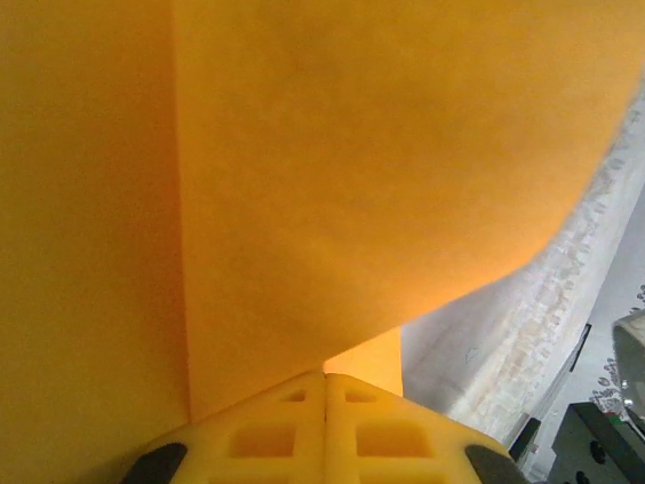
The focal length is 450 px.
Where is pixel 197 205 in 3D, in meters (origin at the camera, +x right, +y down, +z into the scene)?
(-0.018, -0.005, 0.065)

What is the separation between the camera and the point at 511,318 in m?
0.220

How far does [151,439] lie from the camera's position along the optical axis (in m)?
0.067

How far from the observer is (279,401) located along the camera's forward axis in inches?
3.09

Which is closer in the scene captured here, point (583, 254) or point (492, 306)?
point (492, 306)

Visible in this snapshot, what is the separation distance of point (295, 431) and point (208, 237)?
3.3cm

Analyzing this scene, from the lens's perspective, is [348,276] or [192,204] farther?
[348,276]

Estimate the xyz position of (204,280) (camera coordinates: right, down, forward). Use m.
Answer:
(-0.018, 0.006, 0.067)

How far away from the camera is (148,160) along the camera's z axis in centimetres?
5.8

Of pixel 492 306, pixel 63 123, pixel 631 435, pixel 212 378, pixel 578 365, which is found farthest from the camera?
pixel 578 365

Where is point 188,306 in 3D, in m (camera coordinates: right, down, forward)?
(-0.020, 0.009, 0.066)

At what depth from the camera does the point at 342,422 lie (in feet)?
0.233

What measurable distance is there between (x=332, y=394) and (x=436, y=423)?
19mm

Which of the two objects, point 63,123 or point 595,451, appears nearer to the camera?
point 63,123

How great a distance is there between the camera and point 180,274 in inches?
2.54

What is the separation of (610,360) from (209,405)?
70.0 centimetres

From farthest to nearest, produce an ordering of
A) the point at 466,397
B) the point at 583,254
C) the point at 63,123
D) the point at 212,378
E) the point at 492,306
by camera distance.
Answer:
the point at 583,254 > the point at 466,397 > the point at 492,306 > the point at 212,378 > the point at 63,123

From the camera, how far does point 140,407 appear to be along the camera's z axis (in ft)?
0.207

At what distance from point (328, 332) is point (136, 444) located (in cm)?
3.9

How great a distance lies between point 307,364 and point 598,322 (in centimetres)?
65.5

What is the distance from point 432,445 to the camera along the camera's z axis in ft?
0.215

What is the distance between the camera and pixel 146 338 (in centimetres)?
6.1

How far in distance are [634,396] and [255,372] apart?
0.342ft
